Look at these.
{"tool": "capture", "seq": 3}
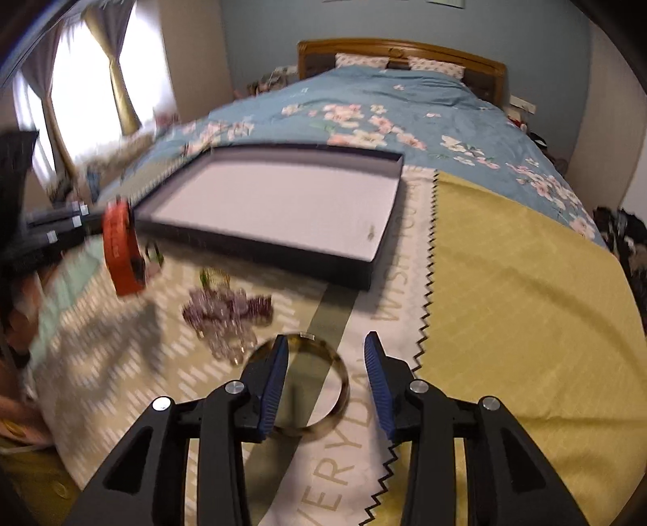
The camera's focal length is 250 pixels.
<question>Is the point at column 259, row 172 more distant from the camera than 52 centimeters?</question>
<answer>no</answer>
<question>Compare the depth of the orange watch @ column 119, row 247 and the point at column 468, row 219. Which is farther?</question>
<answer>It's the point at column 468, row 219.</answer>
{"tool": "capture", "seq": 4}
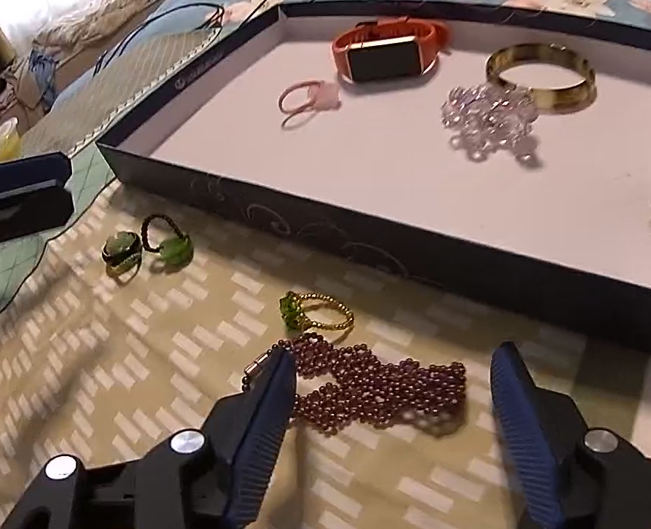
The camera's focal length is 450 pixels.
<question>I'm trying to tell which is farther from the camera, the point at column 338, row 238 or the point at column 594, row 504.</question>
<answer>It would be the point at column 338, row 238.</answer>
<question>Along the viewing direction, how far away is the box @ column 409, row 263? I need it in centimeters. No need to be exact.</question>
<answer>15 centimeters from the camera.</answer>
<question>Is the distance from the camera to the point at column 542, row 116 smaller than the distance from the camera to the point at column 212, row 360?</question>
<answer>no</answer>
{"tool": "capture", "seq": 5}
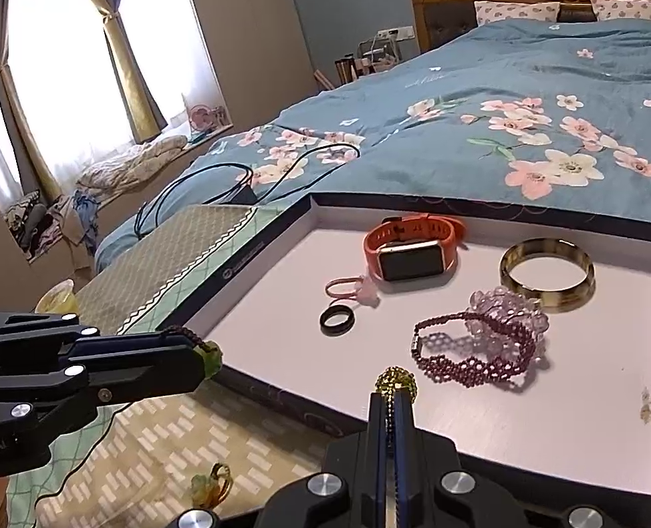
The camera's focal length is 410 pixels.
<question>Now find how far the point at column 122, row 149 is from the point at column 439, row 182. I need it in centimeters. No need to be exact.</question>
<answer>About 238 centimeters, straight-line.</answer>
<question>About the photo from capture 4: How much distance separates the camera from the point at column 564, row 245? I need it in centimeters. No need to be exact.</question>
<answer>Maybe 14 centimeters.</answer>
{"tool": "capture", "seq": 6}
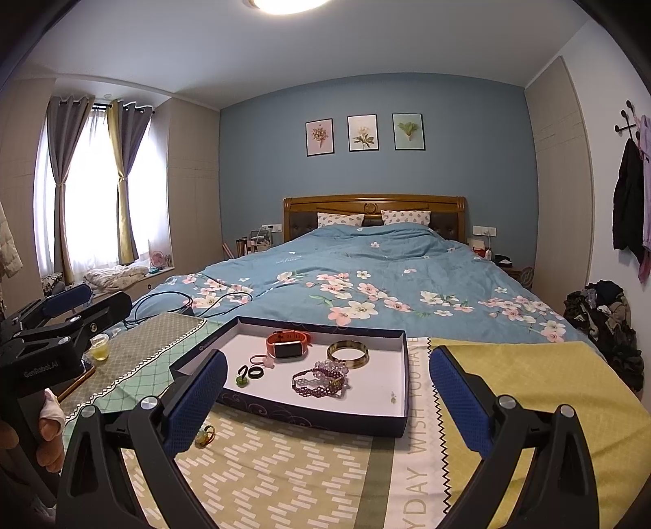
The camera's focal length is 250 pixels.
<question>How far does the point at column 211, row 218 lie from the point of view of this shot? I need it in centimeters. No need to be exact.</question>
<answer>That's 271 centimeters.</answer>
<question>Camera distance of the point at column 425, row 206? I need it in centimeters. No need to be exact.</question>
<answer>It's about 207 centimeters away.</answer>
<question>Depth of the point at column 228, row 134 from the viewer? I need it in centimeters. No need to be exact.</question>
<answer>About 255 centimeters.</answer>
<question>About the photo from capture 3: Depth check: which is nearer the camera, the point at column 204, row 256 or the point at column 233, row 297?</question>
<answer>The point at column 233, row 297 sits closer.</answer>
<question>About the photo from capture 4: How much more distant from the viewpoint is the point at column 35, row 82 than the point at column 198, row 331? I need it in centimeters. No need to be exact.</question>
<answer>Depth difference is 142 centimeters.</answer>
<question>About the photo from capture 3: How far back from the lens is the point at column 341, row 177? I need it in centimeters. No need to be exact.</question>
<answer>About 27 centimeters.</answer>
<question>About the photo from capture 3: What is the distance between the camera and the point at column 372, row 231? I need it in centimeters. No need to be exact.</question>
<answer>About 21 centimeters.</answer>
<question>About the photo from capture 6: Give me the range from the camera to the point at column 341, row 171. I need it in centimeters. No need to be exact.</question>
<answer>Roughly 230 centimeters.</answer>
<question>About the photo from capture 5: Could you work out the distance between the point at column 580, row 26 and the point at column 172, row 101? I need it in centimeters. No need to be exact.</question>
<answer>Estimated: 242 centimeters.</answer>
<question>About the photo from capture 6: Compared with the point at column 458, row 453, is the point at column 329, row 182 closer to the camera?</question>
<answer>no</answer>
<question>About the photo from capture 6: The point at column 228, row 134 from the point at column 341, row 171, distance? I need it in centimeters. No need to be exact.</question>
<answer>That's roughly 157 centimeters.</answer>
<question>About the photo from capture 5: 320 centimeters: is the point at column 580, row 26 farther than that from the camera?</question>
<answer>no</answer>
